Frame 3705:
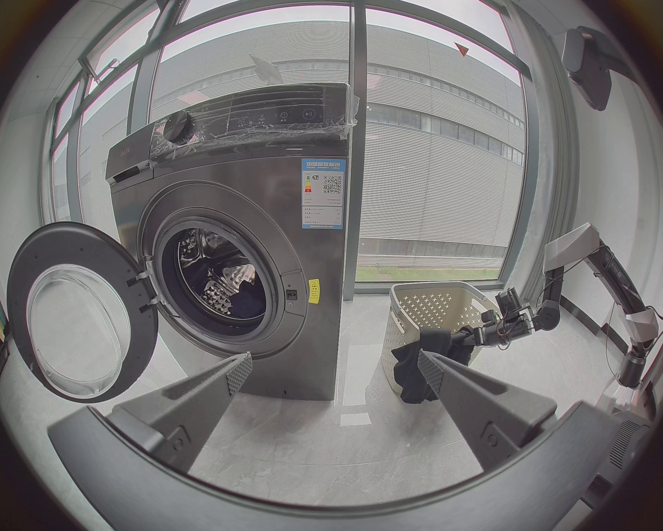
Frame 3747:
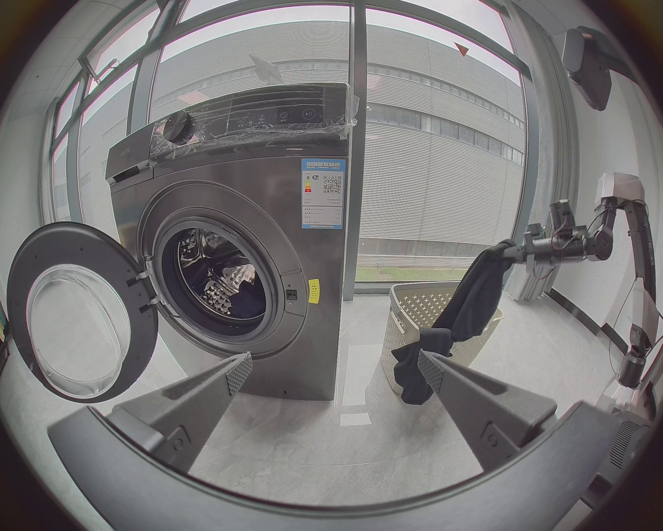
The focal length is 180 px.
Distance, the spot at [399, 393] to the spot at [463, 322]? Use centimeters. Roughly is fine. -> around 38 centimetres
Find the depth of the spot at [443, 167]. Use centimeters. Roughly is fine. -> around 90 centimetres
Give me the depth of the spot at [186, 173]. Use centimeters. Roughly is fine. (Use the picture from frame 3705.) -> around 24 centimetres
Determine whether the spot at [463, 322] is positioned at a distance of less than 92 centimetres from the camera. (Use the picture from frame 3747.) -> yep
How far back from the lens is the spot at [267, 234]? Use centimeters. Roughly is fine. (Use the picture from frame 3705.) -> around 30 centimetres
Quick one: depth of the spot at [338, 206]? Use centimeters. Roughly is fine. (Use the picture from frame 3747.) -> around 27 centimetres
